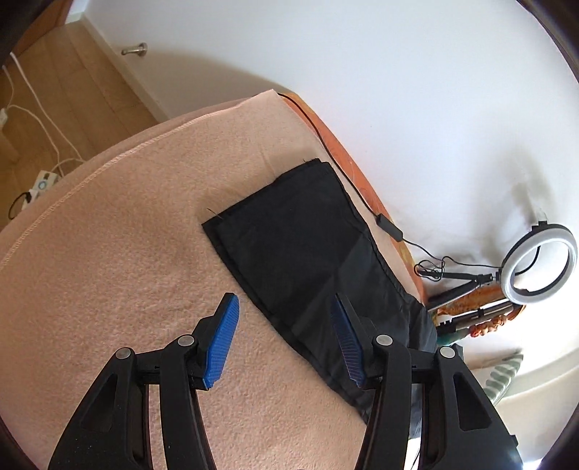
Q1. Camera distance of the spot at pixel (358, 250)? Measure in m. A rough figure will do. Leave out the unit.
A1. 0.27

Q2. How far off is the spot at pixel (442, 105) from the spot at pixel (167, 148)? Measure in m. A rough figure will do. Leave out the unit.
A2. 0.42

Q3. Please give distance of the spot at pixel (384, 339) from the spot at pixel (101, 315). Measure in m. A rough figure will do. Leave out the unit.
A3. 0.14

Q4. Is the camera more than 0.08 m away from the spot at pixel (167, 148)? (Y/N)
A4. Y.

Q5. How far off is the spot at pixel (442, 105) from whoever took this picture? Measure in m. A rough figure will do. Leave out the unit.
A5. 0.26

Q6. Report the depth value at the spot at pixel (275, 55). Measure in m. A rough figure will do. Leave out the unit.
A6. 0.33

